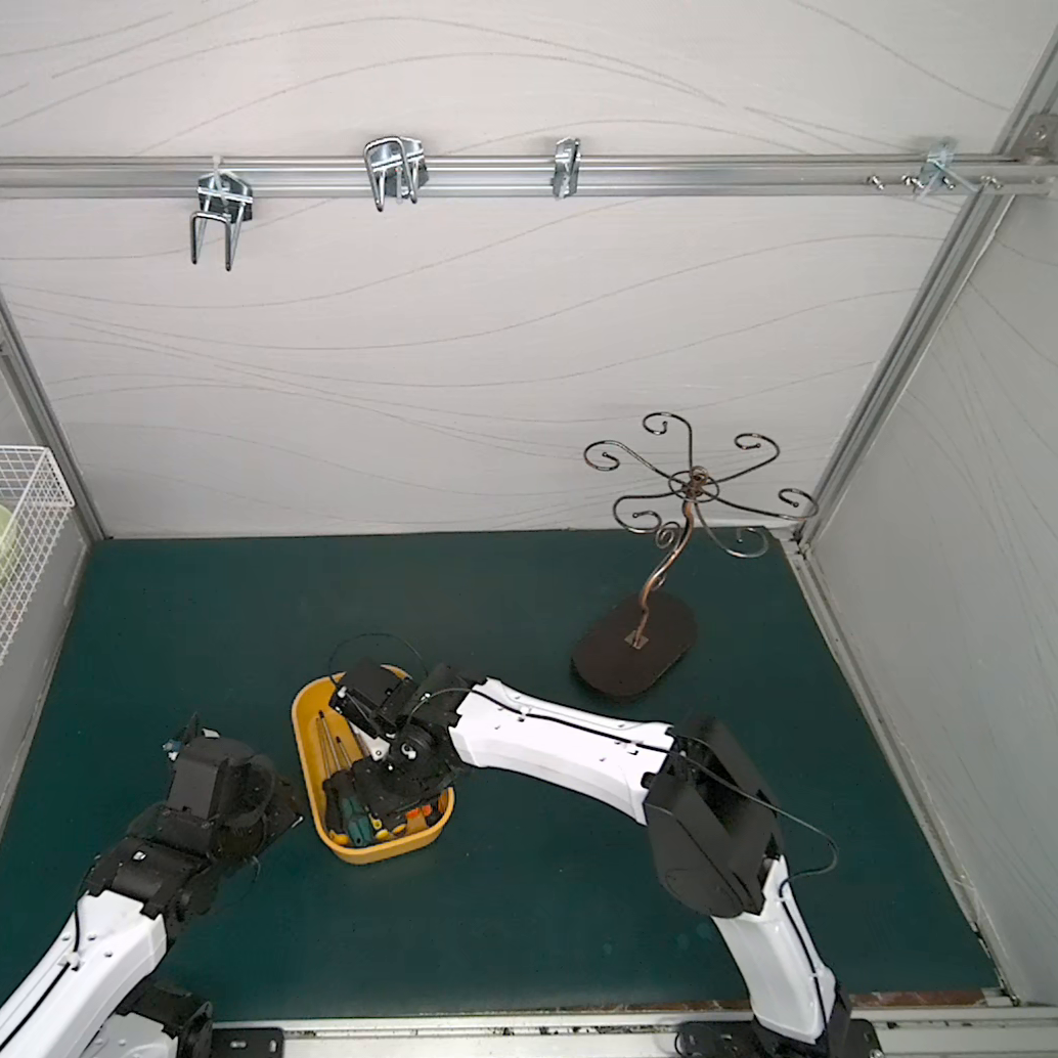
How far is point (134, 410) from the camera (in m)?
1.087
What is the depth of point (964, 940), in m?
0.847
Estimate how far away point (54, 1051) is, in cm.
46.7
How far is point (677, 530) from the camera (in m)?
0.922
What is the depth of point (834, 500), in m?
1.182
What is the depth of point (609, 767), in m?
0.554
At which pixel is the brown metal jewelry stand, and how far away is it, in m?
(641, 644), 1.072 m
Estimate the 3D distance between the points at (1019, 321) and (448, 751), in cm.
82.2
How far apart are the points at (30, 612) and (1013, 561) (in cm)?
106.2
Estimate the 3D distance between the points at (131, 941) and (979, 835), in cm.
94.8
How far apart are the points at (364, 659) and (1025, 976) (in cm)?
83.4
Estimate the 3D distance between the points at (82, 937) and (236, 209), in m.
0.713
